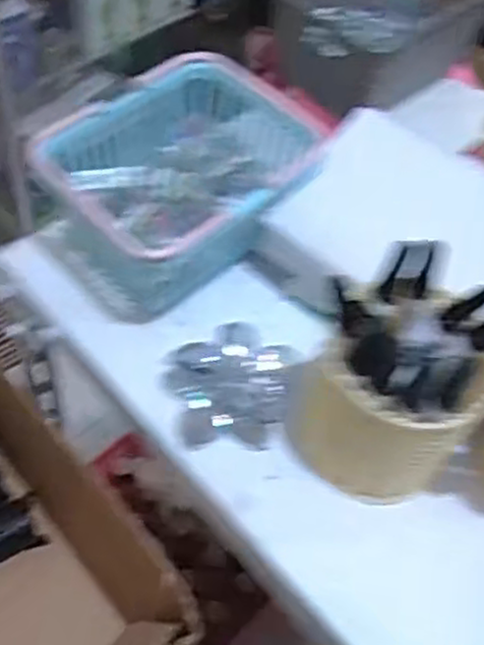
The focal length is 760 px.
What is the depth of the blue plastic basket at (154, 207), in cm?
51.6
